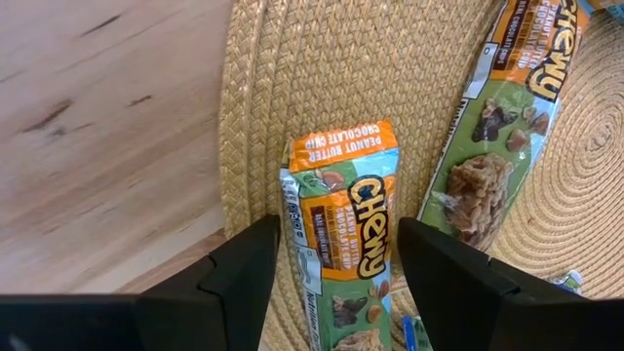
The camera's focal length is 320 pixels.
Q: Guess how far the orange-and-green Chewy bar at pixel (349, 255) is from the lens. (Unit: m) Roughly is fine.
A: about 0.10 meters
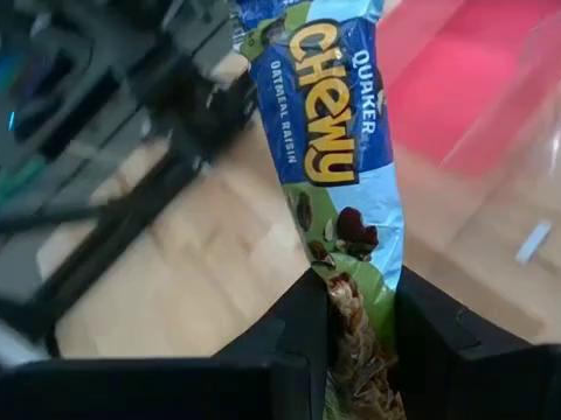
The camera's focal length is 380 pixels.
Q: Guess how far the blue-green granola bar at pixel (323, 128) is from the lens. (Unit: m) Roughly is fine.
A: about 0.08 meters
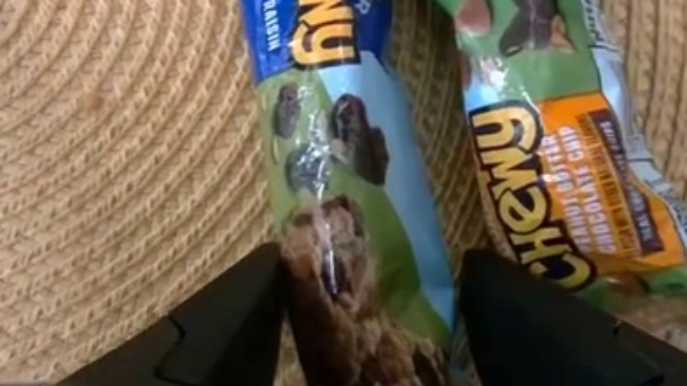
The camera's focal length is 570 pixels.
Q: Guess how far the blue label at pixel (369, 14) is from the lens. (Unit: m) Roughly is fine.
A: about 0.09 meters
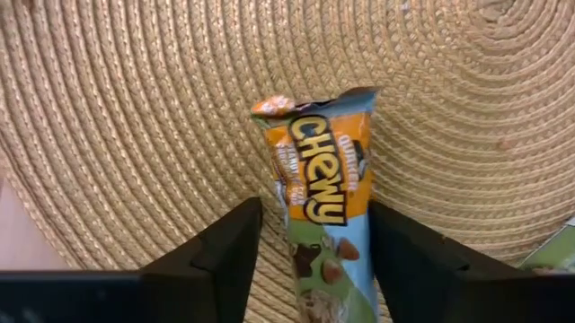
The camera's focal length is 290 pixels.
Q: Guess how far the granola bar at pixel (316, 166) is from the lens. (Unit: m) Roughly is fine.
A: about 0.08 meters
